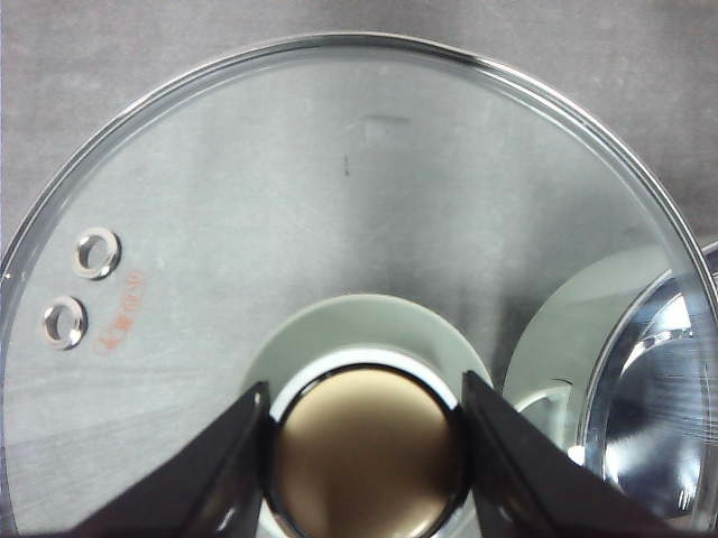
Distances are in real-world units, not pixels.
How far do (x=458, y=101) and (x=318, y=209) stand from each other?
0.141m

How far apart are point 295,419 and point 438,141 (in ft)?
1.119

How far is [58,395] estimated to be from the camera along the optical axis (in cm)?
37.0

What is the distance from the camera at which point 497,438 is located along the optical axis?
7.9 cm

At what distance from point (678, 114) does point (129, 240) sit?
436mm

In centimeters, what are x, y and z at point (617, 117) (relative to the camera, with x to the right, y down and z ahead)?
(19.2, -11.9, 40.4)

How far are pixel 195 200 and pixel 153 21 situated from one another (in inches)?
5.88

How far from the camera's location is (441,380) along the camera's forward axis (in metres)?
0.096

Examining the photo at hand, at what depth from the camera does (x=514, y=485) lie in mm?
72

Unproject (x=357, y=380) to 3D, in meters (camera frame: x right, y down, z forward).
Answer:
(-0.003, 0.021, 0.093)

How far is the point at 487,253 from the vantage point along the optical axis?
39.2 cm

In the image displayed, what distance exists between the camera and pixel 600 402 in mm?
246

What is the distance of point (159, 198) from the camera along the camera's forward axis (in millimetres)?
390

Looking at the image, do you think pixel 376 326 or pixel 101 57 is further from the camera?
pixel 101 57

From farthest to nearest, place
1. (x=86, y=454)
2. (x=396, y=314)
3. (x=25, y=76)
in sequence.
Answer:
(x=25, y=76) → (x=86, y=454) → (x=396, y=314)

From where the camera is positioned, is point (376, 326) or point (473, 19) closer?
point (376, 326)

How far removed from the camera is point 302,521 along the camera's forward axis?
8.7cm

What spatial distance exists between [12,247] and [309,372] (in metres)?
0.124

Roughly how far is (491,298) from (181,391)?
24.0cm

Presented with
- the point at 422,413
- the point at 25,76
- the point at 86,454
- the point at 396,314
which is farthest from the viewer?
the point at 25,76

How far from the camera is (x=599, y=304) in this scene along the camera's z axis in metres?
0.286

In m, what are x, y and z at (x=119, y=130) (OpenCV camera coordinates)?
(-0.084, -0.046, 0.169)

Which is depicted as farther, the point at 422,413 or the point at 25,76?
the point at 25,76
